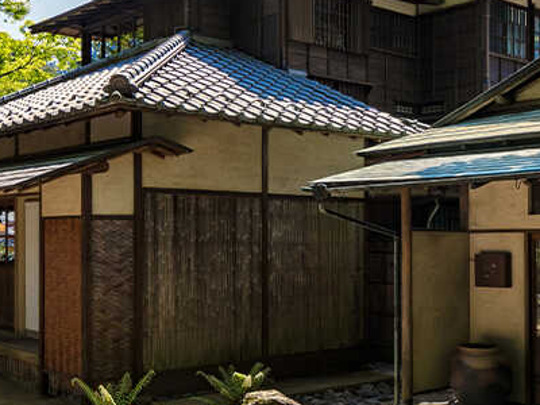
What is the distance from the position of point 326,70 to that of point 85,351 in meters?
7.77

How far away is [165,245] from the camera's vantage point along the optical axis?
9.53 metres

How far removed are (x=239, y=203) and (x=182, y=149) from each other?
4.81ft

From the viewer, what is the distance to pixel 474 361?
9.02 metres

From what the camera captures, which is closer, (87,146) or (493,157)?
(493,157)

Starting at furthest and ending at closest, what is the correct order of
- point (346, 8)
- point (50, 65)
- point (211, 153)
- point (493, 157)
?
point (50, 65), point (346, 8), point (211, 153), point (493, 157)

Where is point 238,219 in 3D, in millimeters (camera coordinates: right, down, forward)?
(-482, 246, 10453)

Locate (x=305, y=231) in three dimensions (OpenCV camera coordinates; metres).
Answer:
(0.54, 0.46, 11.38)

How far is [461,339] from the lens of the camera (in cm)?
971

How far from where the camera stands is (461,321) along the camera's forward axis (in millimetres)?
9704

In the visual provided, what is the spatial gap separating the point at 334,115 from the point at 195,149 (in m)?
2.53

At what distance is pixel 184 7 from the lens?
44.8 feet

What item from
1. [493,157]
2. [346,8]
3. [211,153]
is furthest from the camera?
[346,8]

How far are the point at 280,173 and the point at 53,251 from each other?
3.67 meters

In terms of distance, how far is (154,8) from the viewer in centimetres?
1460

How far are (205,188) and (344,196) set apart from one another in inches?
115

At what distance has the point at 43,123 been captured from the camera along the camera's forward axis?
10263mm

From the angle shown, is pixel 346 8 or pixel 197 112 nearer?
pixel 197 112

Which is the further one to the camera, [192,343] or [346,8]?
[346,8]

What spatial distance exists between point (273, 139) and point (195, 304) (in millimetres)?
2870

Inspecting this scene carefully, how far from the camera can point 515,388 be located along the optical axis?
9.35 m

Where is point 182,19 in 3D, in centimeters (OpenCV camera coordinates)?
(-172, -359, 1382)

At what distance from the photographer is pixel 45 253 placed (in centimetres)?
970
